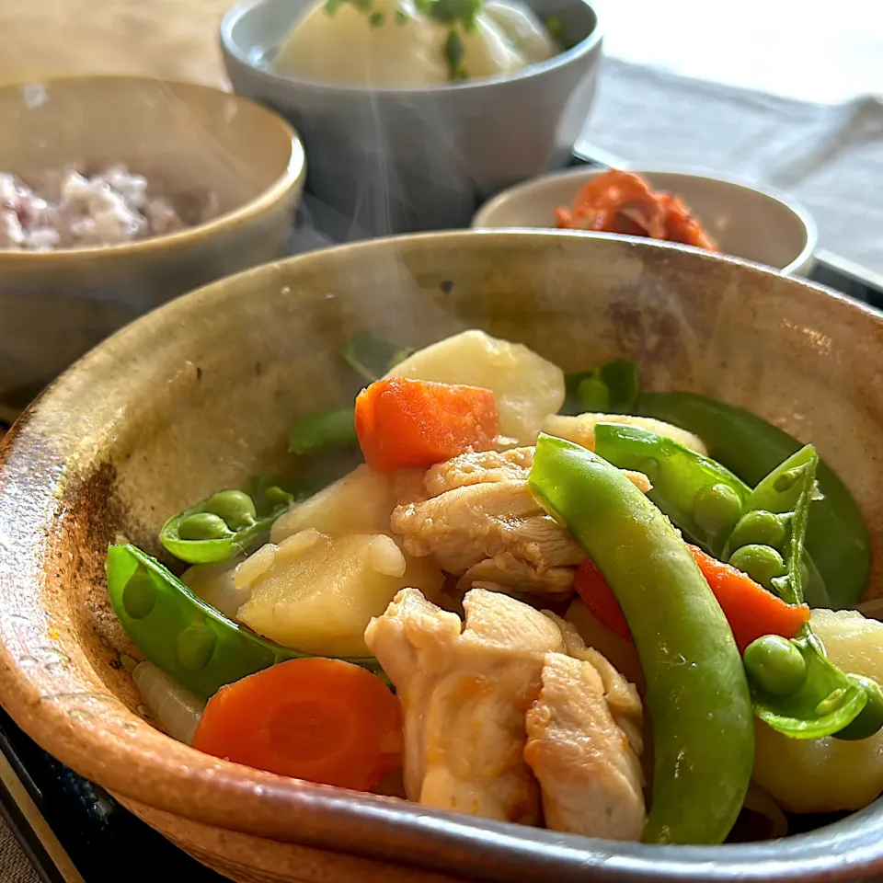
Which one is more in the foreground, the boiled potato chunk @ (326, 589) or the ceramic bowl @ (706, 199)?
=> The boiled potato chunk
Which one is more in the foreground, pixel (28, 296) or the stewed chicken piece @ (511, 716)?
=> The stewed chicken piece @ (511, 716)
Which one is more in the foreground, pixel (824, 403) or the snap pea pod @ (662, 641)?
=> The snap pea pod @ (662, 641)
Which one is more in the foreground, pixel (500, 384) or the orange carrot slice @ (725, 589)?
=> The orange carrot slice @ (725, 589)
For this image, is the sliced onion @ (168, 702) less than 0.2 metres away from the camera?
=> No
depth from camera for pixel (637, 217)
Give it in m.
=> 0.403 metres
